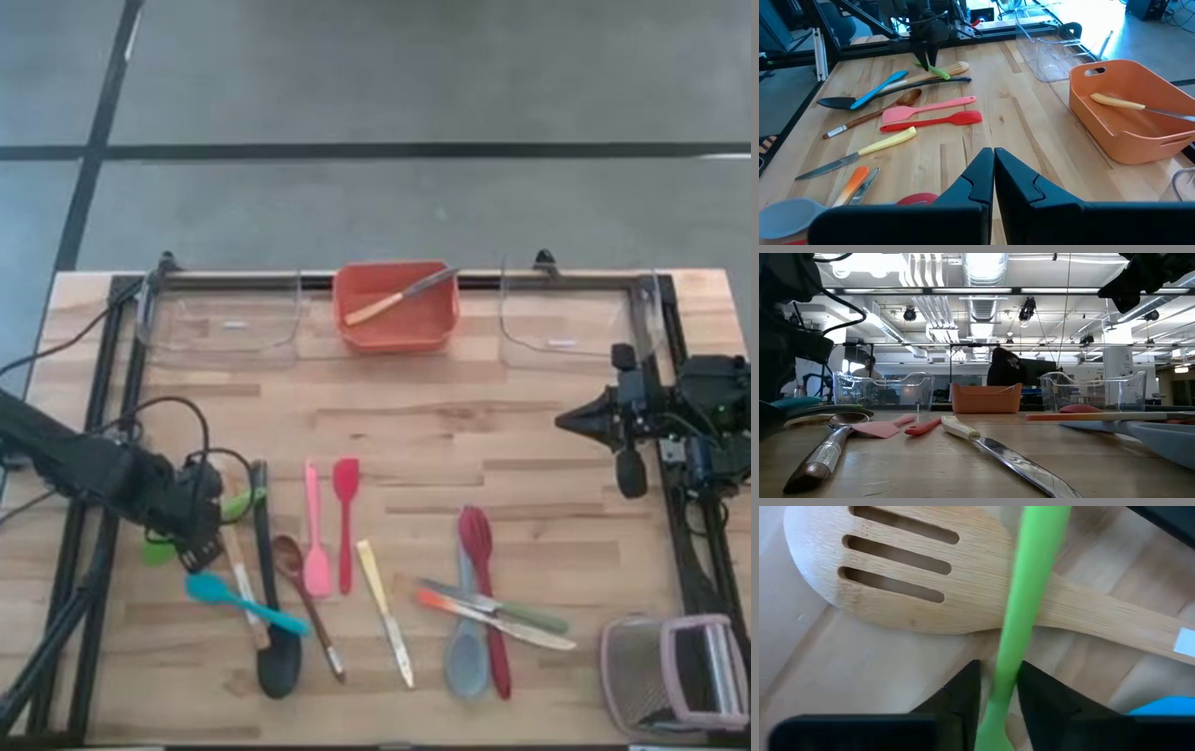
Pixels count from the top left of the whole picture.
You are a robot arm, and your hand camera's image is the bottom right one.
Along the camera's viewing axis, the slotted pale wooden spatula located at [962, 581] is 8 centimeters out.
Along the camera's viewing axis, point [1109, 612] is 9 centimeters out.
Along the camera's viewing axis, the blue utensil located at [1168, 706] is 11 centimeters out.
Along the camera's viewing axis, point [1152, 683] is 11 centimeters out.
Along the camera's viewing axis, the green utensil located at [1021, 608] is 8 centimeters out.
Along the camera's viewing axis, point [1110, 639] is 9 centimeters out.
